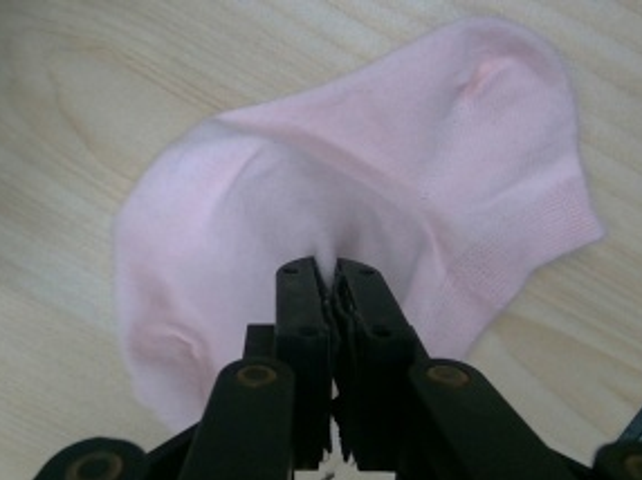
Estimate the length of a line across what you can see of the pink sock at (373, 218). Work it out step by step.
Actual size ≈ 14.6 cm
Opposite edges: (118, 304), (576, 151)
Size in the image = sqrt((576 - 118)^2 + (304 - 151)^2) = 483 px
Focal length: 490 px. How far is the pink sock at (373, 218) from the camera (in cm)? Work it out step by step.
Depth = focal length * actual size / size in the image = 490 * 14.6 / 483 = 14.8 cm
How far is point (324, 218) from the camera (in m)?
0.127
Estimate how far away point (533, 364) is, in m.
0.156
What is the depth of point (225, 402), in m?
0.067
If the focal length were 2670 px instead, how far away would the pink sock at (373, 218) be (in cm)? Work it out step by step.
Depth = focal length * actual size / size in the image = 2670 * 14.6 / 483 = 80.7 cm
